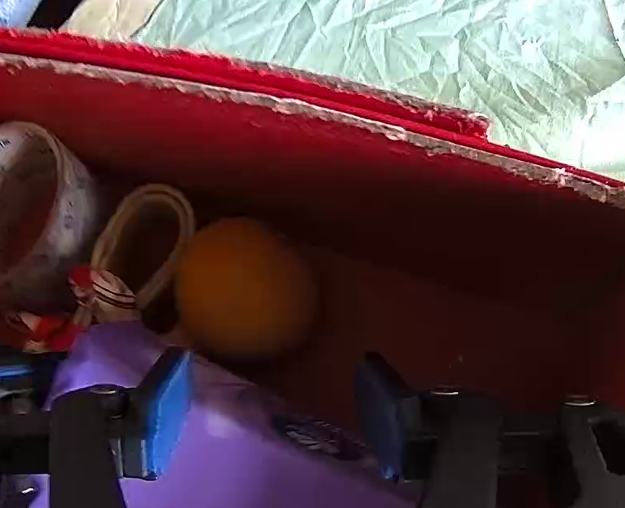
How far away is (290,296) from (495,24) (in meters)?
0.179

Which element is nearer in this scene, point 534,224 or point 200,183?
point 534,224

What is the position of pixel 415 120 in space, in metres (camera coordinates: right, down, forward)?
(0.025, -0.031, 0.141)

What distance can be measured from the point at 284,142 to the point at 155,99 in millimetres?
40

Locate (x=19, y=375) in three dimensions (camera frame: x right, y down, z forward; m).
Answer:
(-0.097, 0.042, 0.183)

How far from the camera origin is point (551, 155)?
25.9 centimetres

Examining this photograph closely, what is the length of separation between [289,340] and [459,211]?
3.66 inches

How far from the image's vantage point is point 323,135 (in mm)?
153

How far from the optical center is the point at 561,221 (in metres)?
0.147

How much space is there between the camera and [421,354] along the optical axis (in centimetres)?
24.1

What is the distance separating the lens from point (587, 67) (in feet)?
0.883

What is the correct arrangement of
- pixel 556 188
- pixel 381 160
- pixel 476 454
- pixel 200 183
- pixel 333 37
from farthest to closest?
pixel 333 37, pixel 200 183, pixel 381 160, pixel 556 188, pixel 476 454

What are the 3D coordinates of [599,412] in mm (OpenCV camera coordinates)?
(43, 24, 82)

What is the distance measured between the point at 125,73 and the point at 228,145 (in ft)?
0.133

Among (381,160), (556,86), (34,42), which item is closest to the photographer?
(381,160)

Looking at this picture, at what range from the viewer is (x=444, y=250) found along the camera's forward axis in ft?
0.640

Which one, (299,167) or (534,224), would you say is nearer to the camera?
(534,224)

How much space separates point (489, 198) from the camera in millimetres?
152

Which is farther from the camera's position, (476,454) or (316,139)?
(316,139)

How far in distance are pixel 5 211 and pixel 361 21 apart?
204mm

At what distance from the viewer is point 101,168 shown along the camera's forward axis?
0.906 ft

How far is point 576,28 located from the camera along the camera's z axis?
277 millimetres

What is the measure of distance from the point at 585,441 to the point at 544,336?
16.0 cm
